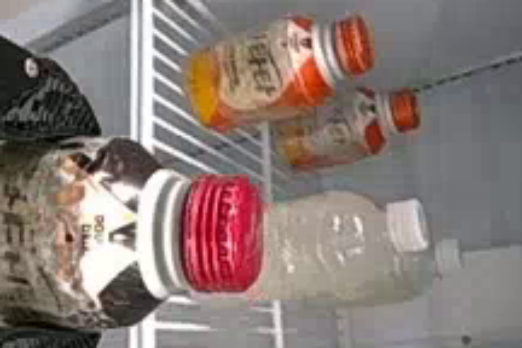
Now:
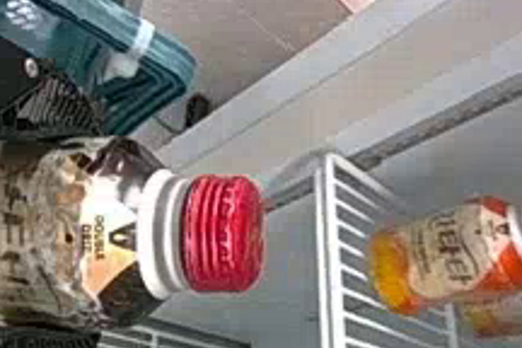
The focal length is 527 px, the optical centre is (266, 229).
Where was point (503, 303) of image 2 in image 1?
[313, 135]
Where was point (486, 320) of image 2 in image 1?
[298, 152]
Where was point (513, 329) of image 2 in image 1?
[321, 162]
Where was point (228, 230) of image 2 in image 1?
moved
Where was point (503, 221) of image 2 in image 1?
[307, 35]
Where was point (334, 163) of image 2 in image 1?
out of view
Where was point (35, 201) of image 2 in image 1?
moved
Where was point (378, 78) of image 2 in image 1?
out of view
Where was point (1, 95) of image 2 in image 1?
on the gripper
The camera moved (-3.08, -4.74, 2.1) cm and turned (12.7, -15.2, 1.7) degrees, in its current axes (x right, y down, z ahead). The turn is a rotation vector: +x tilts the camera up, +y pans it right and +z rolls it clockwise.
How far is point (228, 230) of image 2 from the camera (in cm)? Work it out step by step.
Match in image 1: it moved, so can't triangulate
Estimated depth ≈ 16.2 cm
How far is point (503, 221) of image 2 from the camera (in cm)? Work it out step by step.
Match in image 1: (307, 35)
Lens distortion: small
With the camera's turn undone = (307, 35) rotated by (-12.7, 15.2, -1.7) degrees = (444, 150)
Shift in y = 150 − 221 = -71 px
Pixels from centre = 150 − 229 = -79 px
Depth = (focal length × move down − pixels from centre × move ahead) ÷ shift = (527 × (-4.74) − (-79) × 2.1) ÷ (-71) = (-2497.98 − (-165.9)) ÷ (-71) = -2332.08 ÷ (-71) = 32.8 cm
